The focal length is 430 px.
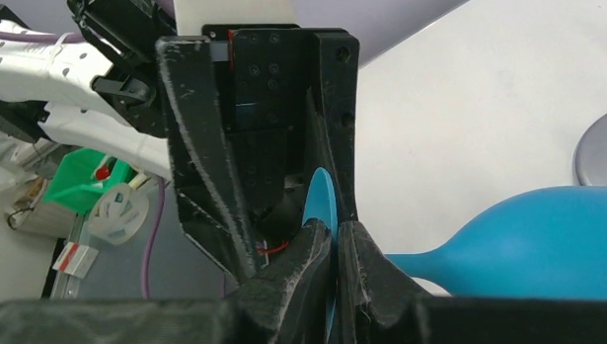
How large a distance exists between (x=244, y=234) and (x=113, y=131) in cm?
35.3

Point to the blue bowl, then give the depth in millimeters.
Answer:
(597, 260), 145 millimeters

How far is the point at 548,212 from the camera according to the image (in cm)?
15.9

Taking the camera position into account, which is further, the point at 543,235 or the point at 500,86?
the point at 500,86

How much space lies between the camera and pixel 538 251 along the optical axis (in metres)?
0.149

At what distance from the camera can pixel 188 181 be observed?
0.718ft

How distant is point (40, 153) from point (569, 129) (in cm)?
135.9

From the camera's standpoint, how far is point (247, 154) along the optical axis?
228 mm

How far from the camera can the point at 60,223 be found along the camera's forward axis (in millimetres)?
2609

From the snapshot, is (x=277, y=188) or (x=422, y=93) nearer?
(x=277, y=188)

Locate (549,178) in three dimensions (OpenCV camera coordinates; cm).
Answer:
(25.3, 0.6, 41.6)

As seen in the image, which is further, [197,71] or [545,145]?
[545,145]

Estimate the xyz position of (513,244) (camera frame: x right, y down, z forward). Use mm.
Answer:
(79, 27, 152)

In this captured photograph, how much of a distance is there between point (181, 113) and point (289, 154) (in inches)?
2.77

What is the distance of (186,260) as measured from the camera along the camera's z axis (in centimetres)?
68.3

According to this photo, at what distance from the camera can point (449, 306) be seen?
0.108ft

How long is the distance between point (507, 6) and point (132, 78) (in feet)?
1.712

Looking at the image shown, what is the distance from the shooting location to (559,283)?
142 millimetres
